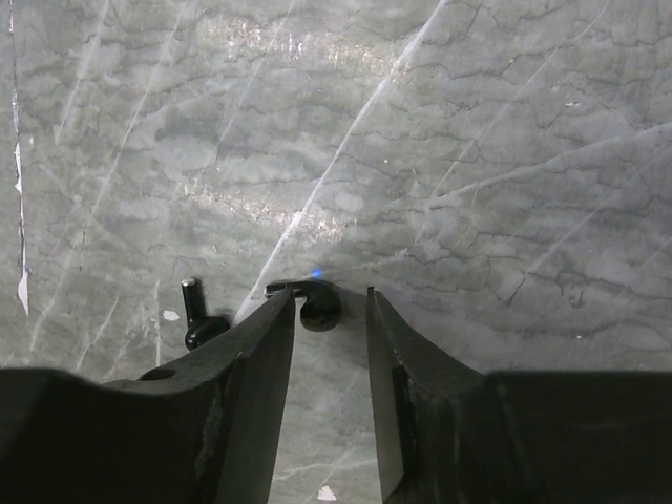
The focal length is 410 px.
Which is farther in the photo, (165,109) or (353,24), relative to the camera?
(165,109)

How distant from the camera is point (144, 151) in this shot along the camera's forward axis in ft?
0.54

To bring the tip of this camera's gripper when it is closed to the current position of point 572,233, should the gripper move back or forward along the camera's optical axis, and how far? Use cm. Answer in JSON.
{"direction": "back", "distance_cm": 2.2}

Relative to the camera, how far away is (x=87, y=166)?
173 millimetres

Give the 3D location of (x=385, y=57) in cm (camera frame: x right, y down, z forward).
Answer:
(1.3, -6.0, 12.9)

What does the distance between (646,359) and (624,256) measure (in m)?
0.04

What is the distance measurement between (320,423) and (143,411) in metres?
0.14

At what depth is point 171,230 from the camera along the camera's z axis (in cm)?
17.0

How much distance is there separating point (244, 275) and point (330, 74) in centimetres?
8.3

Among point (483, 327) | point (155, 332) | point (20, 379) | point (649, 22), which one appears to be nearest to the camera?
point (20, 379)

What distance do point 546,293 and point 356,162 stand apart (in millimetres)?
76

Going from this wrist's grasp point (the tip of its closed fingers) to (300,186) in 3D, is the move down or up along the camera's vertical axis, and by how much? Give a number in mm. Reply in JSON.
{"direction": "up", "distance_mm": 41}

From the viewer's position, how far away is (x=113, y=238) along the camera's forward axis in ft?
0.59

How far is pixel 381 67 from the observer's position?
0.427 feet

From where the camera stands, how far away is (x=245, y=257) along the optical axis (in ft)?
0.54

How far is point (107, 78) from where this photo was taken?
0.521ft

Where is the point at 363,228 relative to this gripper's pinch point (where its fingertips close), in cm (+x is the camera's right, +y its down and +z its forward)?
(1.2, -2.6, -0.3)

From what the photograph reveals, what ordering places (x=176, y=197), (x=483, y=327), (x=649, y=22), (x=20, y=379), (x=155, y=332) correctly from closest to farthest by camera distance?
(x=20, y=379), (x=649, y=22), (x=483, y=327), (x=176, y=197), (x=155, y=332)

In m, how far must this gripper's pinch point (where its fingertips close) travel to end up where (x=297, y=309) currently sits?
0.02

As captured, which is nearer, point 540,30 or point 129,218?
point 540,30

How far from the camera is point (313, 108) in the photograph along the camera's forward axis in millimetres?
140

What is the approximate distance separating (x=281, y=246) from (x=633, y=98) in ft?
0.39

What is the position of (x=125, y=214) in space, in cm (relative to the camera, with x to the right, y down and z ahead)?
(-9.3, -1.5, 17.4)

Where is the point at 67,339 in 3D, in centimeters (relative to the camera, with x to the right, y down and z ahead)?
(-13.9, 4.5, 20.6)

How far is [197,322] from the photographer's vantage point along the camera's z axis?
169mm

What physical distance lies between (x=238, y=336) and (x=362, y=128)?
0.08 m
